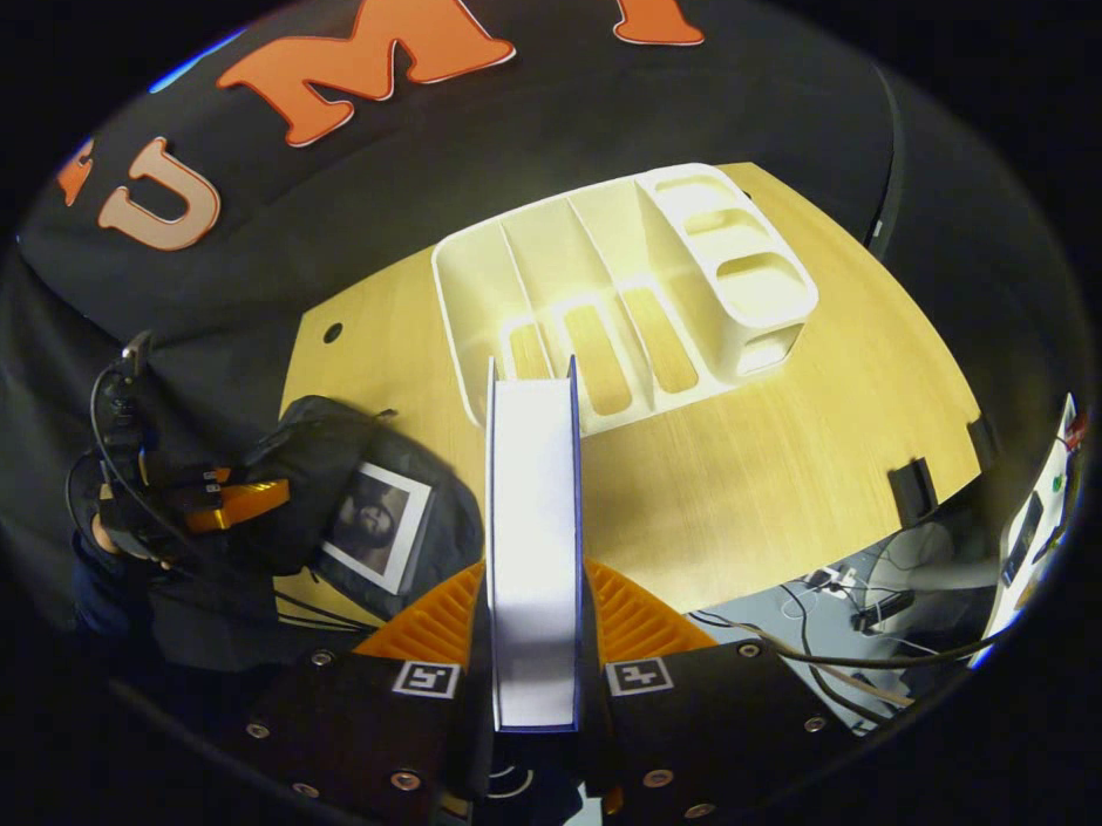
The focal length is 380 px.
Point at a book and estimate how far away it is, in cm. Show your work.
Position in the image: (535, 496)
Edges: (485, 545), (582, 545)
Size in pixels = 582 − 485 = 97 px
Physical size ≈ 3.7 cm
Distance = focal length × physical size / size in pixels = 380 × 3.7 / 97 = 14.5 cm
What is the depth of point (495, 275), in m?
0.44
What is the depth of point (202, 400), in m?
0.77
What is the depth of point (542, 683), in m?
0.11
